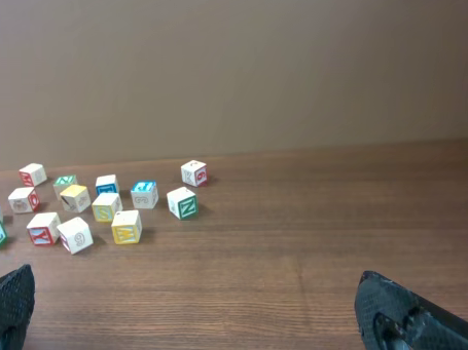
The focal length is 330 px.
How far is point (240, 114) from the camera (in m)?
0.604
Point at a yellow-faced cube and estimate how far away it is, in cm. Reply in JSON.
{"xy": [127, 225], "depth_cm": 40.8}
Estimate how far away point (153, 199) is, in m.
0.490
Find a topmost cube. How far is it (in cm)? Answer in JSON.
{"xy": [194, 169], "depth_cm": 52.5}
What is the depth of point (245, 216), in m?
0.449
